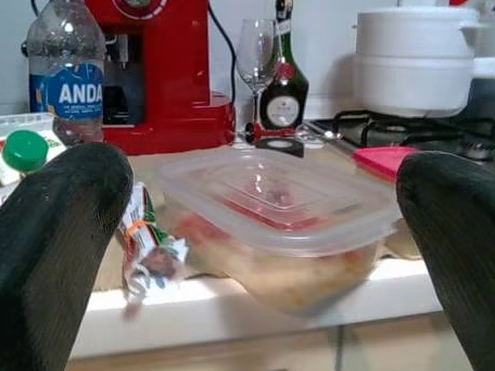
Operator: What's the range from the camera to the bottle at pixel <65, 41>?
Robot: 357 millimeters
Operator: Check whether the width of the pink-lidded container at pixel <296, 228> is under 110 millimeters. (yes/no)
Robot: no
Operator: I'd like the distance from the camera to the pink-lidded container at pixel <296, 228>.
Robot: 274 millimeters
